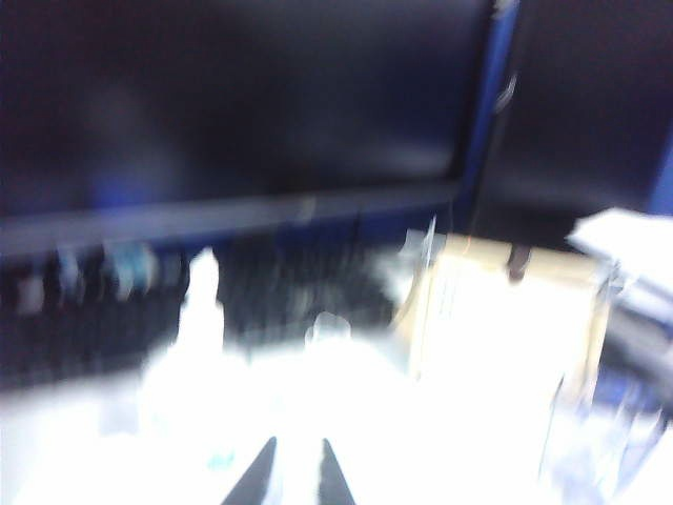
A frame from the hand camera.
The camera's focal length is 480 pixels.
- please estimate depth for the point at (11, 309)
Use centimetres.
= 47.1
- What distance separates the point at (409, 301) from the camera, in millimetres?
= 560
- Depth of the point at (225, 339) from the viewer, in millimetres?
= 494
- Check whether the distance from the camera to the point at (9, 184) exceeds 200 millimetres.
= yes
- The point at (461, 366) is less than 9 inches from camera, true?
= no
